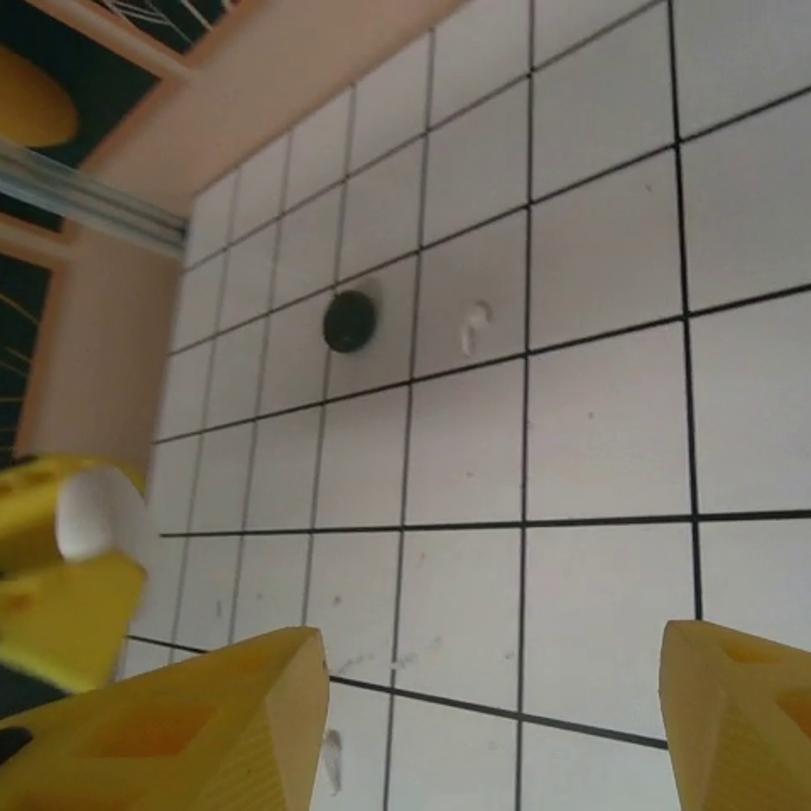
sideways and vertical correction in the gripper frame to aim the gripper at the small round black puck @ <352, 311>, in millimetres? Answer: Shift 98 mm to the left and 83 mm down.
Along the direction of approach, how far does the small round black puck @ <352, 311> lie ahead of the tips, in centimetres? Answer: It's 41.3 cm.
